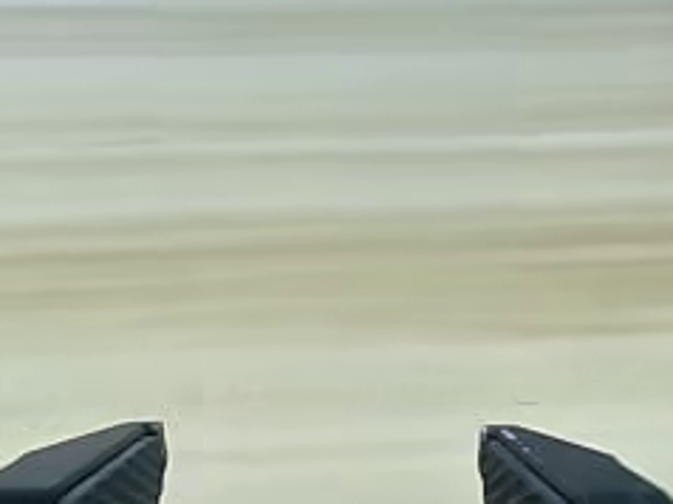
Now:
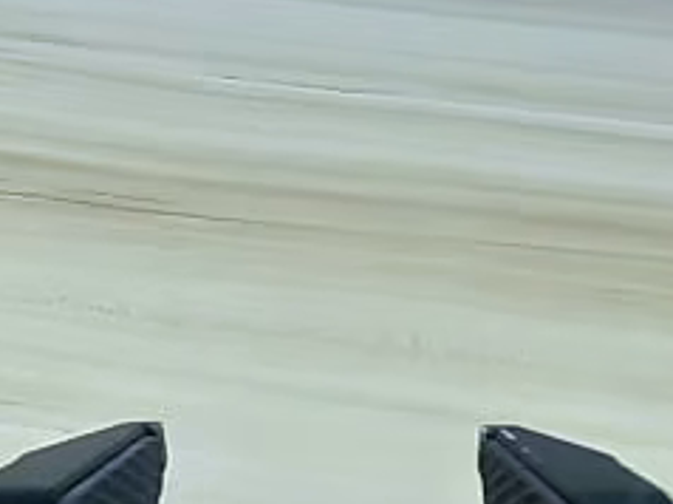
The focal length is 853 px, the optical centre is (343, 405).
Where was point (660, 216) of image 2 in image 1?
[422, 226]
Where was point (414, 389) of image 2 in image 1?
[181, 438]
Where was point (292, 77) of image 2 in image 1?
[66, 136]
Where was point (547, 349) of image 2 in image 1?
[311, 376]
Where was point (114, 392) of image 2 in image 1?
out of view
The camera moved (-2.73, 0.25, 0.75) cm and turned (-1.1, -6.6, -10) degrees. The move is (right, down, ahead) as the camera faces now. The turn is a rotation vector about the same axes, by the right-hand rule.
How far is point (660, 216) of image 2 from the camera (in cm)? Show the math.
Match in image 1: (422, 226)
Lens distortion: small
With the camera's turn undone = (422, 226) rotated by (1.1, 6.6, 10) degrees = (555, 231)
Parallax in x = 555 - 660 = -105 px
Pixels from centre = 555 - 343 = 212 px
Depth = (focal length × move right - pixels from centre × move ahead) / parallax = (853 × (-2.73) - 212 × 0.75) / (-105) = (-2328.69 - 159) / (-105) = -2487.69 / (-105) = 23.7 cm
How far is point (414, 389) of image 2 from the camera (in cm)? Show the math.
Match in image 1: (181, 438)
Lens distortion: small
With the camera's turn undone = (181, 438) rotated by (1.1, 6.6, 10) degrees = (279, 402)
Parallax in x = 279 - 414 = -135 px
Pixels from centre = 279 - 343 = -64 px
Depth = (focal length × move right - pixels from centre × move ahead) / parallax = (853 × (-2.73) - (-64) × 0.75) / (-135) = (-2328.69 - (-48)) / (-135) = -2280.69 / (-135) = 16.9 cm
